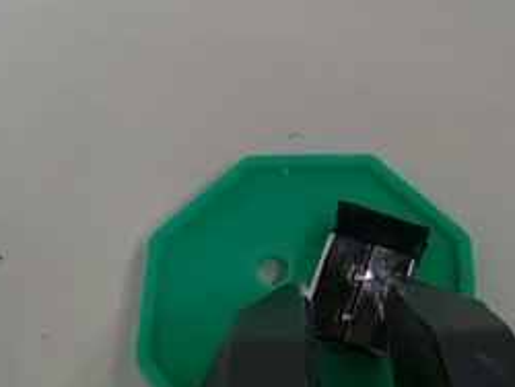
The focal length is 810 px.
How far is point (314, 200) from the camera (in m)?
0.121
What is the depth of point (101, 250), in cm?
13.0
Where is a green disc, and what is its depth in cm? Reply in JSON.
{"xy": [200, 278], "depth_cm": 11.7}
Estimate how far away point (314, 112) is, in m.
0.137
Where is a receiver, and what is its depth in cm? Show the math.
Pixel: (359, 280)
Edge pixels: (341, 345), (386, 215)
Apparent size = √((386 - 341)² + (345 - 215)²) = 138 px
Real size ≈ 1.9 cm
Depth = focal length · real size / apparent size = 810 · 1.9 / 138 = 11.2 cm
